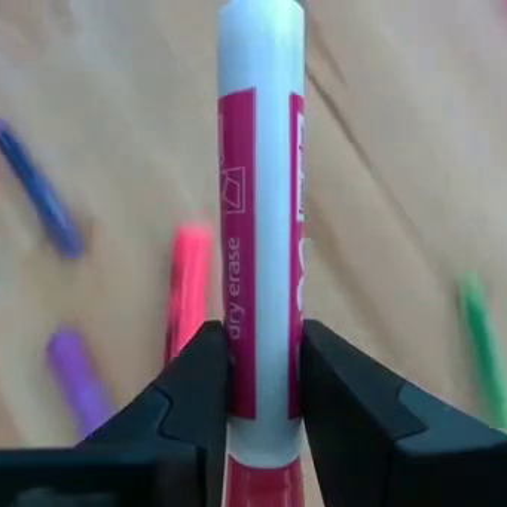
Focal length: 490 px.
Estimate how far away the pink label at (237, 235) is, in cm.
9.3
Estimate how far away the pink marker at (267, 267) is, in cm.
9.4
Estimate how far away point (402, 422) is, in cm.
6.4
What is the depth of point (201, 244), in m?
0.238
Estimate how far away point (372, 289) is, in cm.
24.1
